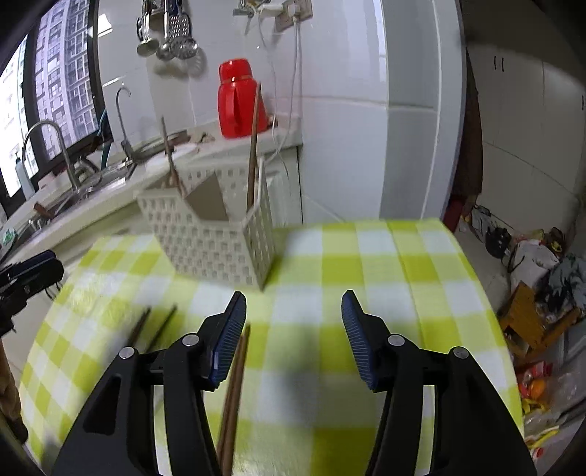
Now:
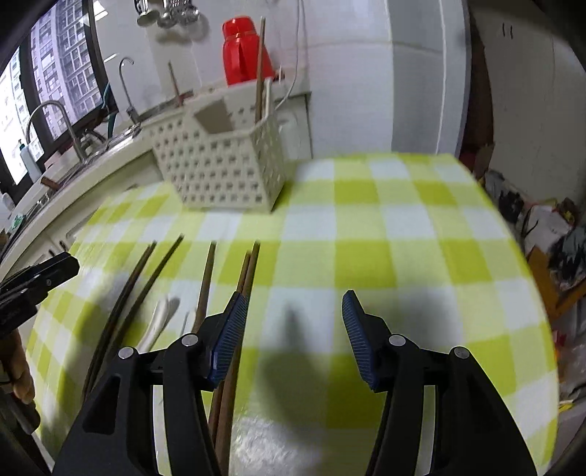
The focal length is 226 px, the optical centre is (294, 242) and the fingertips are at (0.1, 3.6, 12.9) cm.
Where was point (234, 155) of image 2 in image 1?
[227, 243]
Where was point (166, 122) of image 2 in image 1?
[159, 200]
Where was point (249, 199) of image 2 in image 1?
[240, 280]
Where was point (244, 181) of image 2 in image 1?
[235, 265]
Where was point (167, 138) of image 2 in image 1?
[160, 215]
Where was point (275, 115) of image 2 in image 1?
[266, 187]
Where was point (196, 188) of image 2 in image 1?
[189, 261]
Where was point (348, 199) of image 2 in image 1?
[335, 277]
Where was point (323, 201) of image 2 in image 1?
[311, 281]
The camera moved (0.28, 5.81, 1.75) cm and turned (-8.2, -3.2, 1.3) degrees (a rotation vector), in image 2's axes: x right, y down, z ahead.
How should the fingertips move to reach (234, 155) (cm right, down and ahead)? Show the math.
Match in image 1: (227, 243)
Lens distortion: too large to triangulate
Depth ~ 21.4 cm
Right of the camera ~ -6.1 cm
Down from the camera ~ -8.9 cm
From the fingertips = (right, down, depth) - fingertips = (-6.1, -8.9, 21.4) - (0.1, 3.6, 12.9) = (-6.2, -12.5, 8.5) cm
If I closed now, would that point be between the fingertips? no
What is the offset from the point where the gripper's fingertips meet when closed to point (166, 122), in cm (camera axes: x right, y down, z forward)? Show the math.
Match in image 1: (159, 200)
Lens distortion: too large to triangulate
Depth ~ 19.4 cm
Right of the camera ~ -14.1 cm
Down from the camera ~ -13.2 cm
From the fingertips = (right, down, depth) - fingertips = (-14.1, -13.2, 19.4) - (0.1, 3.6, 12.9) = (-14.2, -16.8, 6.5) cm
If I closed now, would that point be between the fingertips? no
